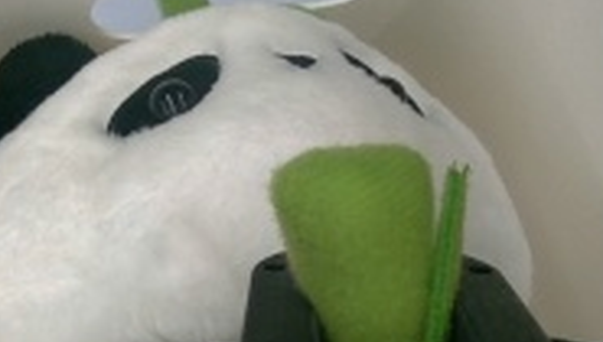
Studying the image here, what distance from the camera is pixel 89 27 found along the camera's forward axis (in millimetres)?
194

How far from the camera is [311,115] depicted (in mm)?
126

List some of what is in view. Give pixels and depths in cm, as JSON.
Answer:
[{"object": "green felt leaf", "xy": [376, 291], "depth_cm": 8.6}, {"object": "black-and-white panda plush", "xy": [167, 206], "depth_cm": 11.3}]

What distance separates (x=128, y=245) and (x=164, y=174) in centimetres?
1.3

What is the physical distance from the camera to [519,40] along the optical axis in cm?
21.5

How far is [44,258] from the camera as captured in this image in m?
0.121

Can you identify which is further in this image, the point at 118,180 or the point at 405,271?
the point at 118,180

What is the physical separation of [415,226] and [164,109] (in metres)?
0.065

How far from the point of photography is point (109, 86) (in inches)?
5.92

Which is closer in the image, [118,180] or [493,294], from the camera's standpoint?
[493,294]

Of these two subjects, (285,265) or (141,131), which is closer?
(285,265)

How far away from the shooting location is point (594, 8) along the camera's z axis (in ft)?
0.612

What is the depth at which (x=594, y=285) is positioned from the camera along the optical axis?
0.207 m

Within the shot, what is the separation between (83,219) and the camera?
0.121m

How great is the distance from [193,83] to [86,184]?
0.095 feet

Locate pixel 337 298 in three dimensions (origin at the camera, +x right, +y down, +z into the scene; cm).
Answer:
(0.4, 1.6, 8.7)

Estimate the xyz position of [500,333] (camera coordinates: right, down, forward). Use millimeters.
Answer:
(23, 19, 80)

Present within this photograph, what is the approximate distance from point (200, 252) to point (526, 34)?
14.0cm
